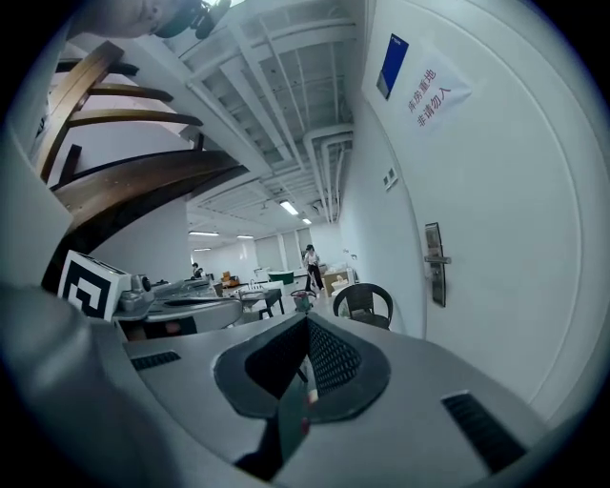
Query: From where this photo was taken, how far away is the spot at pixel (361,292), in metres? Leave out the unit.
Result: 1.39
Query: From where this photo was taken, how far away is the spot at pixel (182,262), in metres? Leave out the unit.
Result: 1.87
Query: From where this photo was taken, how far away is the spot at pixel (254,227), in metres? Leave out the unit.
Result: 4.05
